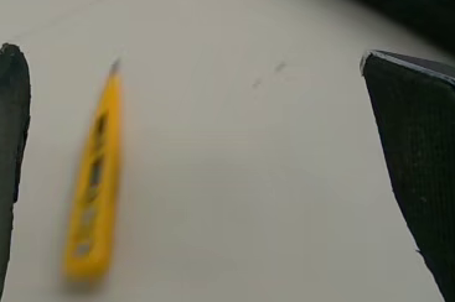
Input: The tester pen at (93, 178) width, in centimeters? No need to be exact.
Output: approx. 2 cm
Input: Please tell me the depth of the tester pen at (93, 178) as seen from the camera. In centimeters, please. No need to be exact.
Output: approx. 22 cm
